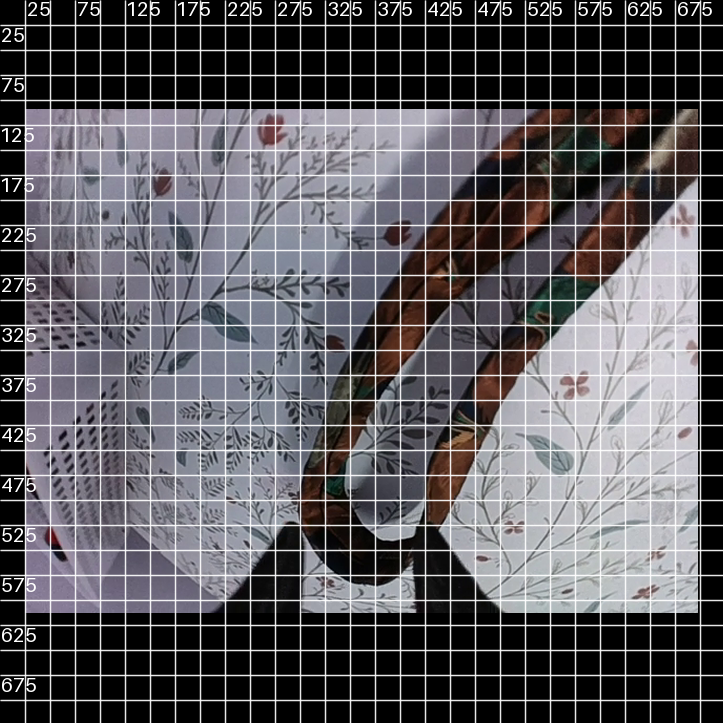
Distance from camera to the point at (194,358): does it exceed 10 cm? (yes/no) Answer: Yes.
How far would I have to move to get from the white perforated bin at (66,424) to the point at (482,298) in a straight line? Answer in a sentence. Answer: I'd say 22.3 cm.
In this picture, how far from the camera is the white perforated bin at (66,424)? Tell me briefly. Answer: Around 15.4 cm.
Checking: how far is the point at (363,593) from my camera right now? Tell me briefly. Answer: Estimated at 22.9 cm.
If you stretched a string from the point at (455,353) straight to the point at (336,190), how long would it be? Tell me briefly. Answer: About 8.3 cm.
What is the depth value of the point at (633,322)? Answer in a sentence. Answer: The depth is 11.4 cm.
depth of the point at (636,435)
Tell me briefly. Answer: 12.7 cm, roughly.
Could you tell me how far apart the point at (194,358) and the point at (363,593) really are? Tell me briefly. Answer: Somewhere around 20.6 cm.
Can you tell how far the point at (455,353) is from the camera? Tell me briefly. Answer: About 14.4 cm from the camera.
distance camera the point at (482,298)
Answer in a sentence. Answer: That's 13.3 cm.
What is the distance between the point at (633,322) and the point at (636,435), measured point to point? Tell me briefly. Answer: approx 5.4 cm
